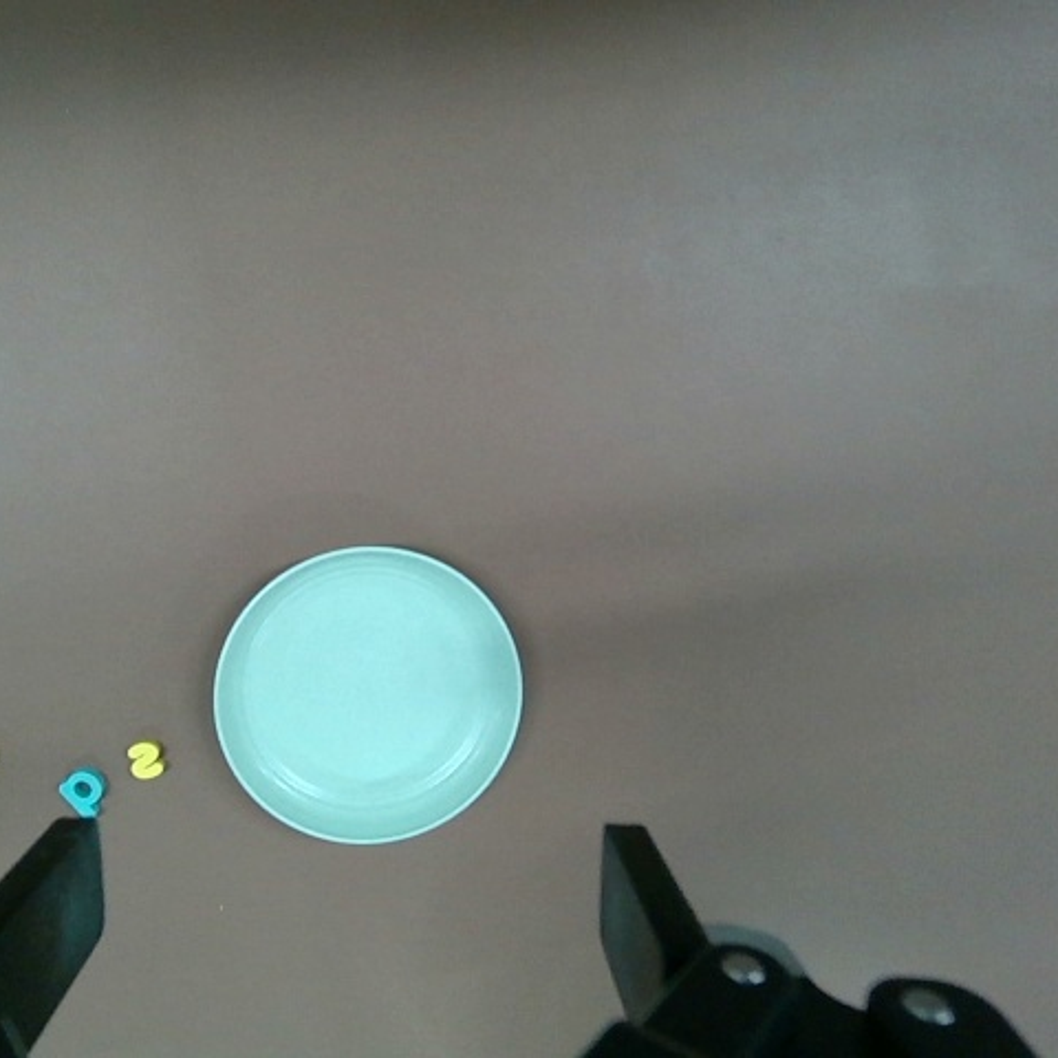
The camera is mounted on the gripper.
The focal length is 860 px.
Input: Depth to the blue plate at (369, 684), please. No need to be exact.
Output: 22 in.
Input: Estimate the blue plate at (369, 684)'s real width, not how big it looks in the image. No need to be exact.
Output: 8 in.
